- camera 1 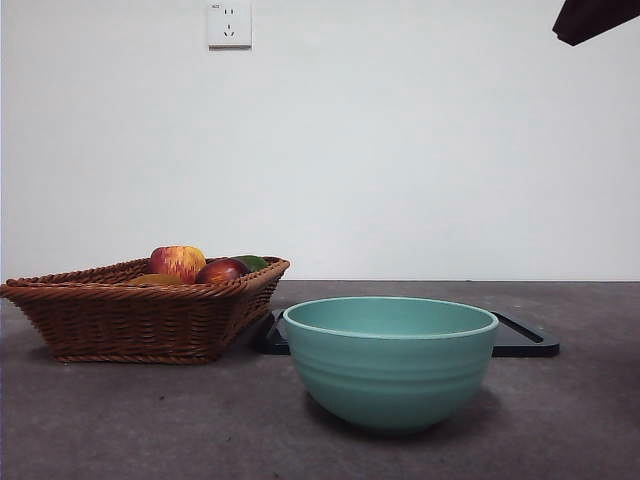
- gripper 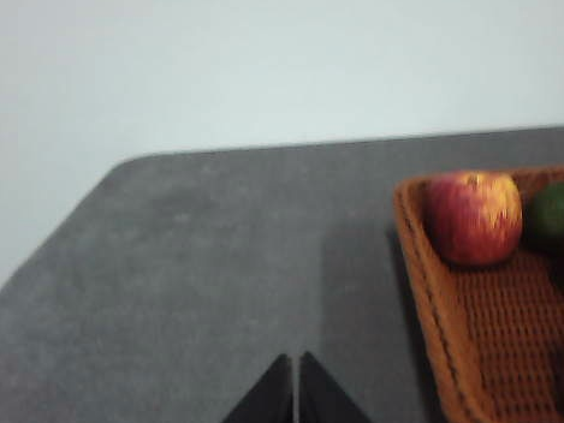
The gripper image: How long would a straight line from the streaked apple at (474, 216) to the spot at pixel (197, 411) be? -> 22.8 centimetres
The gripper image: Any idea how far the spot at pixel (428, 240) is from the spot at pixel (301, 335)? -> 12.7 centimetres
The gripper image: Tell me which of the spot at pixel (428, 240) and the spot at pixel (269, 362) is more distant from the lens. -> The spot at pixel (428, 240)
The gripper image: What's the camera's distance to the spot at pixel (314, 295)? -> 42.5 centimetres
